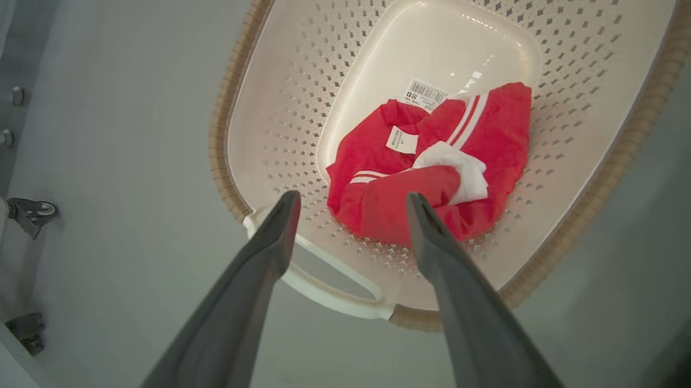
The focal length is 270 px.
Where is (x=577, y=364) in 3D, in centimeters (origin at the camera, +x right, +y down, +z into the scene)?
(26.6, 20.4, 28.3)

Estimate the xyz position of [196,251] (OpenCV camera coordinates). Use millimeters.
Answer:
(-217, 96, 381)

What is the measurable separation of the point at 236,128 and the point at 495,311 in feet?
0.616

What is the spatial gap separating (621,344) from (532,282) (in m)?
0.266

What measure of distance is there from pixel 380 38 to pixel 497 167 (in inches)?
7.49

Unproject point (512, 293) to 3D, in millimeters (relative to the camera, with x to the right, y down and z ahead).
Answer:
(97, 63, 150)

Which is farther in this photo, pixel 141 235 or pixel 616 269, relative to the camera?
pixel 141 235

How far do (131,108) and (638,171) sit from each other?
643 mm

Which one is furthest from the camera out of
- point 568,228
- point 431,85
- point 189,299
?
point 189,299

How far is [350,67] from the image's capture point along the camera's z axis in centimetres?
29.5

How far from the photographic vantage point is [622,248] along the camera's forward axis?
0.861ft

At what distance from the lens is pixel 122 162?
0.399 metres

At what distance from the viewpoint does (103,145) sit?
1.332ft

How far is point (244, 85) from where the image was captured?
0.611 feet

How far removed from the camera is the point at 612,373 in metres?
0.274

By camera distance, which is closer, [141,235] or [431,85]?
[431,85]

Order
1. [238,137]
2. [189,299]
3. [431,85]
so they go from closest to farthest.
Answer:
[238,137] → [431,85] → [189,299]

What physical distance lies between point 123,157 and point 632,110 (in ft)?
1.851

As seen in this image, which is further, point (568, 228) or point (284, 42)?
point (284, 42)

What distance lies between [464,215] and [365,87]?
7.12 inches

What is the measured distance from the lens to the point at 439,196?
208 millimetres

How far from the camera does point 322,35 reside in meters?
0.234

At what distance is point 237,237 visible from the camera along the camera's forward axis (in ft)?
1.198
